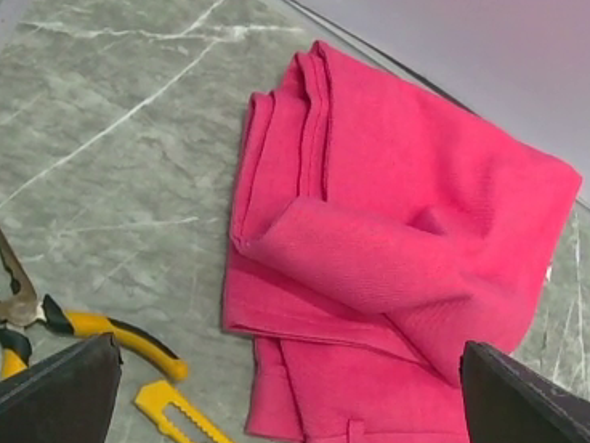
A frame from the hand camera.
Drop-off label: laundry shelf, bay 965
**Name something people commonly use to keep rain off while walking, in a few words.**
An umbrella

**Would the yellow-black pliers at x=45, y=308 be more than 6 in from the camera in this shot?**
yes

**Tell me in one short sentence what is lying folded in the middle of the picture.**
It is a piece of folded fabric.

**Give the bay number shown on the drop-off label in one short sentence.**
The drop-off label says bay 965.

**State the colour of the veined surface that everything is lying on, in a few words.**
Grey-green with white veins

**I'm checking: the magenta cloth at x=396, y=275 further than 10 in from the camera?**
yes

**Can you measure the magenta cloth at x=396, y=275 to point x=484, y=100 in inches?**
around 10.8 in

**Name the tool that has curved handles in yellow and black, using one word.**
Pliers

